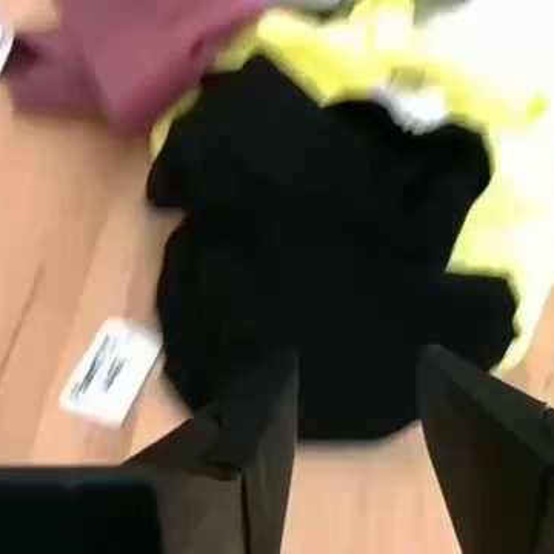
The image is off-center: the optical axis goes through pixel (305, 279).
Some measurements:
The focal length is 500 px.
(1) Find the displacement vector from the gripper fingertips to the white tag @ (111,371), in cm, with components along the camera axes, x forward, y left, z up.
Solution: [15.7, 11.5, -3.1]
